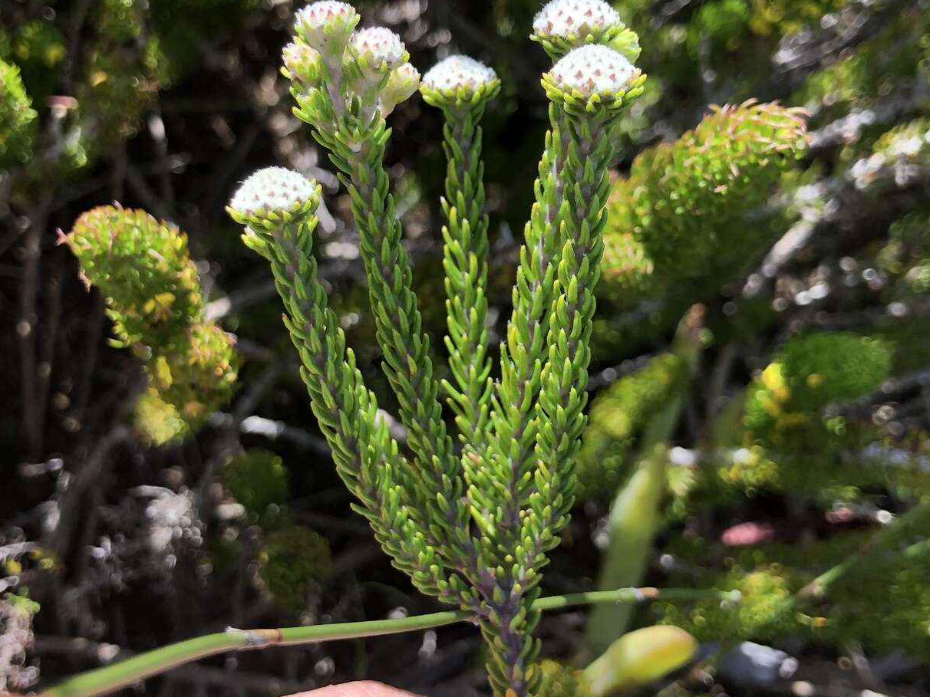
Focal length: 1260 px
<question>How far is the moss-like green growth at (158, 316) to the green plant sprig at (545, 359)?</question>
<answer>My estimate is 8.5 cm.</answer>
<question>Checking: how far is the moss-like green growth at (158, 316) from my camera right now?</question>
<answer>24.0 cm from the camera.</answer>
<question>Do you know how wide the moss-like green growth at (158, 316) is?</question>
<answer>Maybe 1.8 cm.</answer>
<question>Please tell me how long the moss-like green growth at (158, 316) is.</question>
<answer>I'd guess 4.5 cm.</answer>
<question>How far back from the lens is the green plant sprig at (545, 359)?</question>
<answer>It's 19.0 cm away.</answer>
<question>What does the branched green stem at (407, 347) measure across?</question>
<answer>0.7 cm, roughly.</answer>
